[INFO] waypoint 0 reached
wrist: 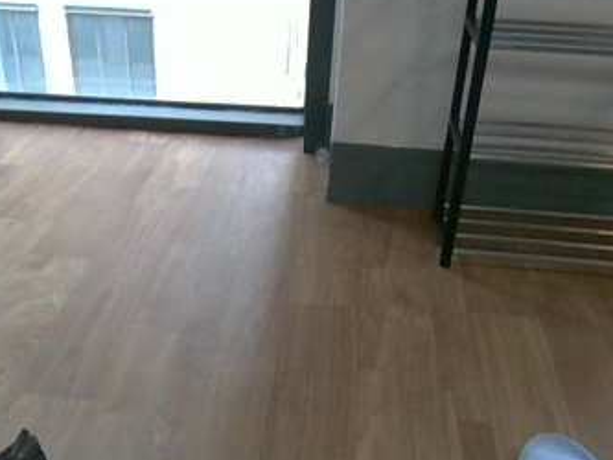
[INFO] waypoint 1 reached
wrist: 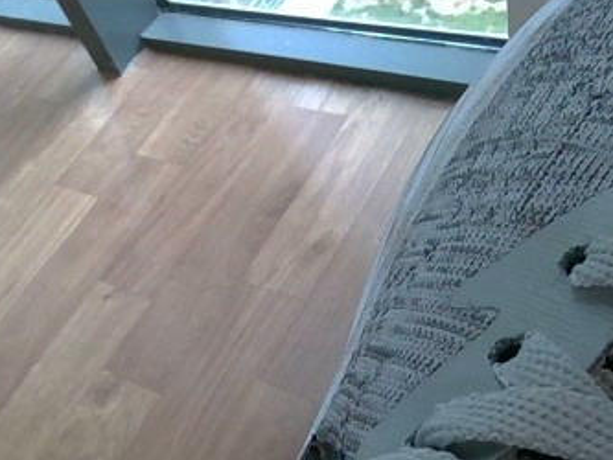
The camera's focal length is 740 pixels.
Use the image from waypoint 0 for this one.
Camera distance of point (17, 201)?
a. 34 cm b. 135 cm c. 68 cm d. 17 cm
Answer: b
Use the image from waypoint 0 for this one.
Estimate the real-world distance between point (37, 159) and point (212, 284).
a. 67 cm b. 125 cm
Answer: a
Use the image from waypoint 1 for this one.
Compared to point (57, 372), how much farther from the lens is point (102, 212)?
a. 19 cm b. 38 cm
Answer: a
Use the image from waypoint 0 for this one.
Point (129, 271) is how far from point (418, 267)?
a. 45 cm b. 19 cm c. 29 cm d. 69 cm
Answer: a
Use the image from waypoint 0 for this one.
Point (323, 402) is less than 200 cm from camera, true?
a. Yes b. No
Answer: a
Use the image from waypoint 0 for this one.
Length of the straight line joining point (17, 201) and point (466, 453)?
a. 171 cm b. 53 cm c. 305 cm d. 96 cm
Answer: d
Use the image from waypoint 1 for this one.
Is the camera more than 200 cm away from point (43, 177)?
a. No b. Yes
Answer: a
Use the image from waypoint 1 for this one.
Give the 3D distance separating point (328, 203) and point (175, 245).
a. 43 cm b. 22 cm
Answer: b
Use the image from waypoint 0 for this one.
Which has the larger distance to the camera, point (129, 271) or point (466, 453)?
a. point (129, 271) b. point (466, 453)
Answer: a
